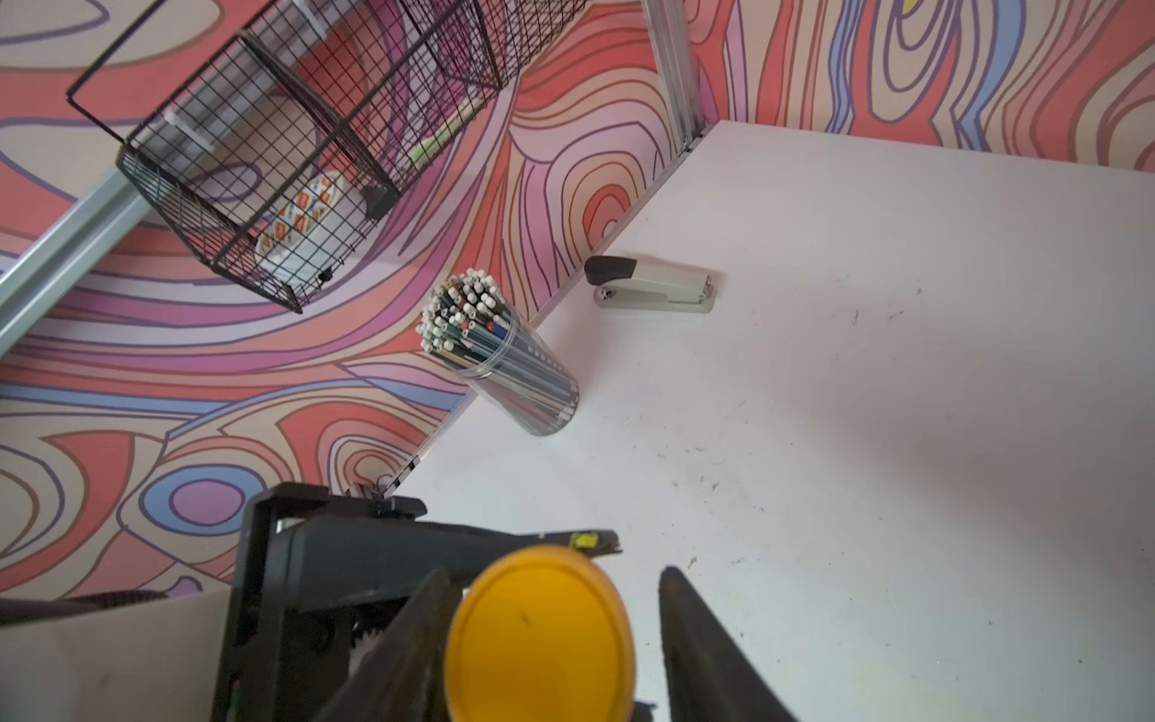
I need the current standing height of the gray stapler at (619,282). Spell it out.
fifty-seven millimetres
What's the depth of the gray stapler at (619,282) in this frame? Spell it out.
four hundred eighty-four millimetres
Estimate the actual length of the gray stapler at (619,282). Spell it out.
one hundred forty-seven millimetres
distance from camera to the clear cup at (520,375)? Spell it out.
four hundred seven millimetres
